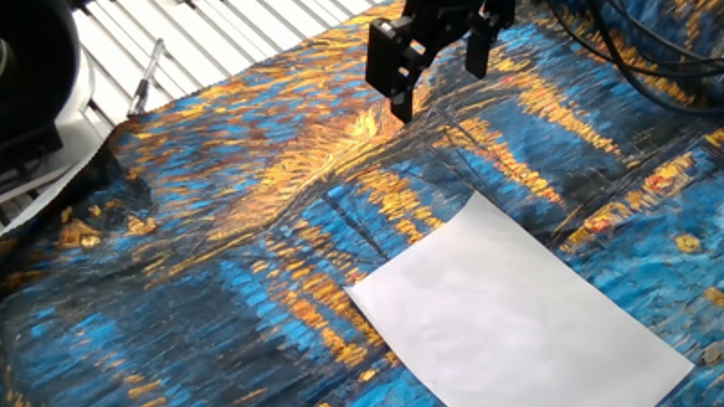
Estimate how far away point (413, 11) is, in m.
0.645
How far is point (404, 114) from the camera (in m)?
0.713
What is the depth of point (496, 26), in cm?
72.5
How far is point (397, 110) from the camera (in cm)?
70.5
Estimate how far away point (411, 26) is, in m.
0.648
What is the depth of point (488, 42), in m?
0.724
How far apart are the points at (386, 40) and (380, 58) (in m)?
0.019
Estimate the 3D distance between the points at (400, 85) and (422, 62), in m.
0.027
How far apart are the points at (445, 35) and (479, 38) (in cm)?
7.5
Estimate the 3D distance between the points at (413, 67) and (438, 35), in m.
0.033
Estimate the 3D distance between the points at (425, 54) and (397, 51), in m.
0.030
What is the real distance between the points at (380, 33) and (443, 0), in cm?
5.4
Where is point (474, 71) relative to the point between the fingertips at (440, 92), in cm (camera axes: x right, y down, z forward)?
3.1, -2.3, 1.5
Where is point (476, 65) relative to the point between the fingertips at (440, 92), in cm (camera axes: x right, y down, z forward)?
3.3, -2.6, 0.9
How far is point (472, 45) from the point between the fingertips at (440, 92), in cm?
5.0
